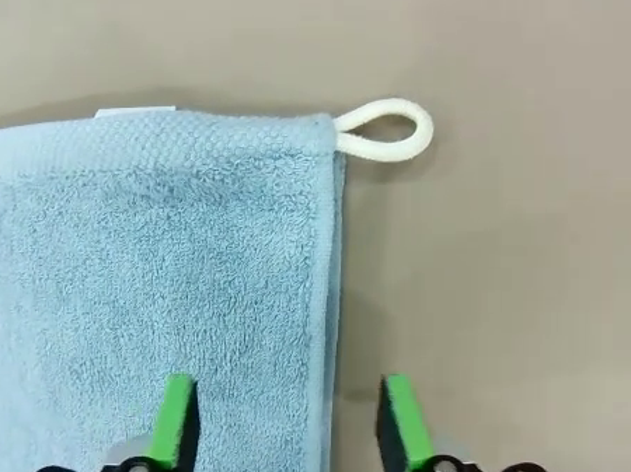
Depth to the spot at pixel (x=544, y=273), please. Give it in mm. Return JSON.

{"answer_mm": 154}

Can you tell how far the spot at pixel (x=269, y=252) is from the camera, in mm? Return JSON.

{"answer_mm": 161}

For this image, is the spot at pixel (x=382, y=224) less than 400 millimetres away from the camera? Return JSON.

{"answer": true}

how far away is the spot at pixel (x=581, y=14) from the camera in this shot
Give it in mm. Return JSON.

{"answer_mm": 144}

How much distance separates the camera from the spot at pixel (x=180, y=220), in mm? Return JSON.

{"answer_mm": 164}

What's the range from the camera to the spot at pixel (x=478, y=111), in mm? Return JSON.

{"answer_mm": 152}

